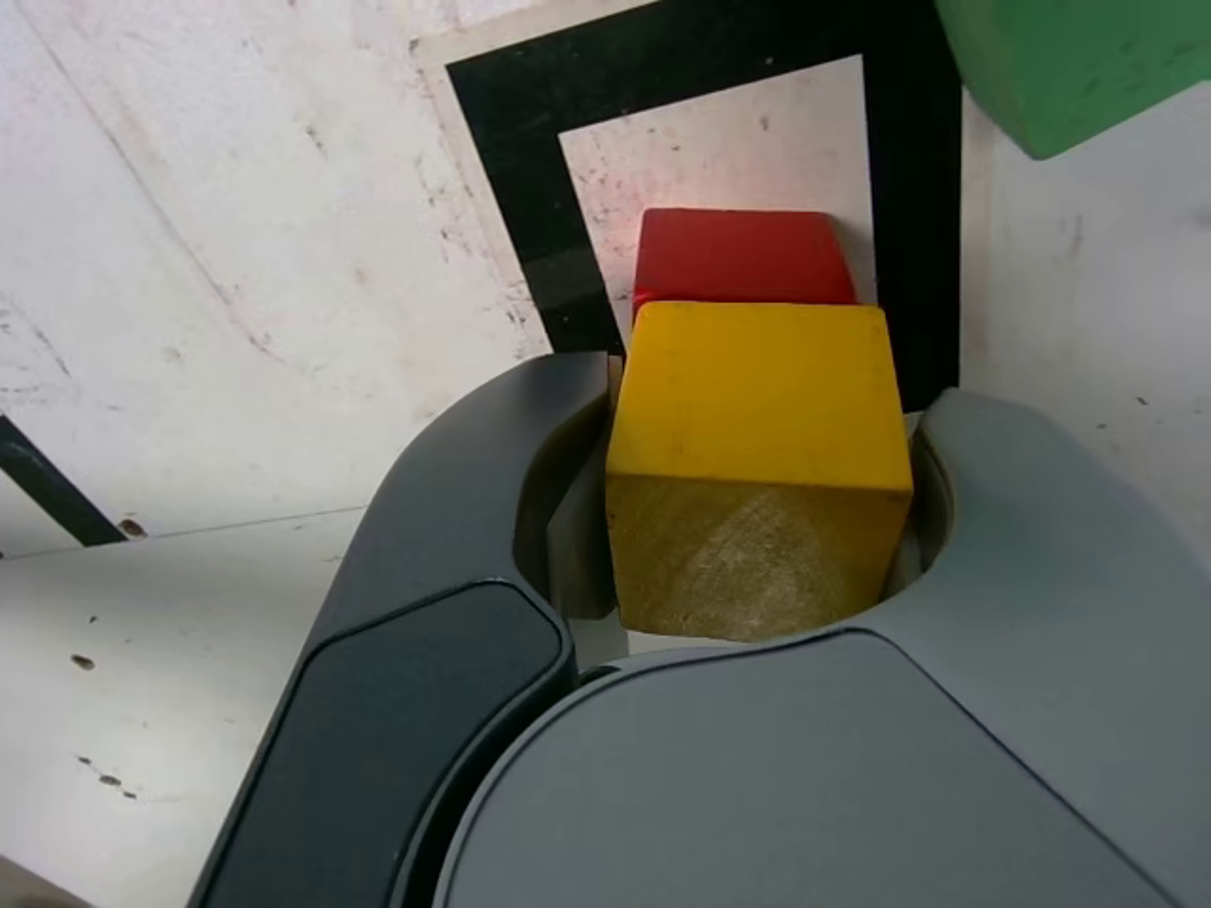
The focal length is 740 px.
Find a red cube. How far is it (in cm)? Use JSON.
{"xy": [738, 258], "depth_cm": 14.1}
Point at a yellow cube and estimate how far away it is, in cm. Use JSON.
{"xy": [757, 405], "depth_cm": 10.2}
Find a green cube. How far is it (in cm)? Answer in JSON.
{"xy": [1079, 67], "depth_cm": 10.4}
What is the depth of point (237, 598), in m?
0.27
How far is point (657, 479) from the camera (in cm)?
9.5
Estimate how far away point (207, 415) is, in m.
0.21
